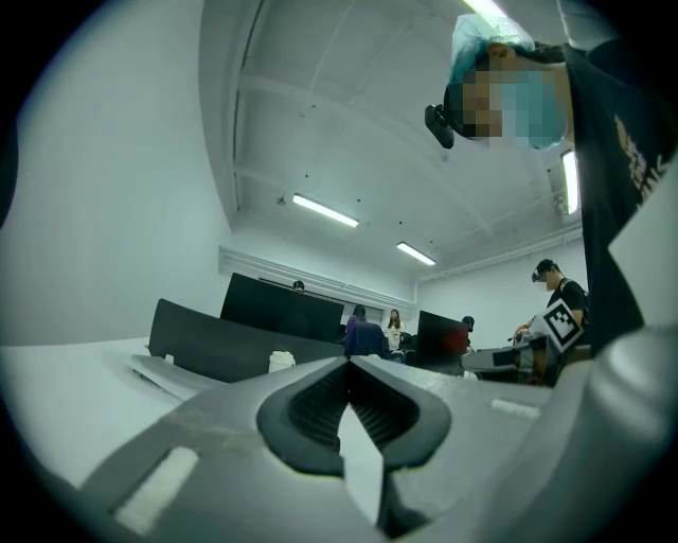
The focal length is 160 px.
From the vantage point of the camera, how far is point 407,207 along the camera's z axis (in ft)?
9.361

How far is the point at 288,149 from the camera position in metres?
2.160

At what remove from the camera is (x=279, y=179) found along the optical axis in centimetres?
259.5

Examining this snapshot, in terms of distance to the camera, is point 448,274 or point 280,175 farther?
point 448,274

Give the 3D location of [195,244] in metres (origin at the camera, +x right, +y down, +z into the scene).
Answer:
(-2.110, -0.431, 1.799)

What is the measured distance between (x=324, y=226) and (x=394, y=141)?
2403 mm

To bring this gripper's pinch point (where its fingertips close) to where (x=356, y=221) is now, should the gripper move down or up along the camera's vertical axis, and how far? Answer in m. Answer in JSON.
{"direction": "up", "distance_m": 0.968}

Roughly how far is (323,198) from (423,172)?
6.209 feet

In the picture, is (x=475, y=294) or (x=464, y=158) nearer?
(x=464, y=158)

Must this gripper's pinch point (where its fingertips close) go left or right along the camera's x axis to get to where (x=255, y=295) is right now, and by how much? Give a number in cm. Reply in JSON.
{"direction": "left", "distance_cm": 42.4}

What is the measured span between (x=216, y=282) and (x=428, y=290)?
204.80 inches

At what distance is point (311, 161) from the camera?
2343 mm

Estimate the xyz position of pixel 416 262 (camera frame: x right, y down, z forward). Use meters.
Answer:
(2.160, -0.348, 4.393)

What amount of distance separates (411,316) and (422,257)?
1.818 meters

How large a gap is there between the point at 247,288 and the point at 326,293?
307.6 cm

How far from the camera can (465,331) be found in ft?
2.998

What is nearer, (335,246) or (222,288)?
(222,288)

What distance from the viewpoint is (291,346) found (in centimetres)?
60.3

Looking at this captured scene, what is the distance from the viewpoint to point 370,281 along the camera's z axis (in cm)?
411.6

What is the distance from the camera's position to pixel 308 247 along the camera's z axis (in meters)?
3.746

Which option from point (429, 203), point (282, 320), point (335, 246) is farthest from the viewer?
point (335, 246)

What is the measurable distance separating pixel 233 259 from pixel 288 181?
1968 mm

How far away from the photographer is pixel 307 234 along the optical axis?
3.817m

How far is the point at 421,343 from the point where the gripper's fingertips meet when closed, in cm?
73.4

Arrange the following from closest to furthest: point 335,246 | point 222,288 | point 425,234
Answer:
1. point 222,288
2. point 425,234
3. point 335,246

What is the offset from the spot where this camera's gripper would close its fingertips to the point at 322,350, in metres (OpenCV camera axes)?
(-0.094, 0.275, 0.538)

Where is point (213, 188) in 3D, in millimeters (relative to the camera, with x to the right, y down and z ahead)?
(-1950, -1306, 1856)
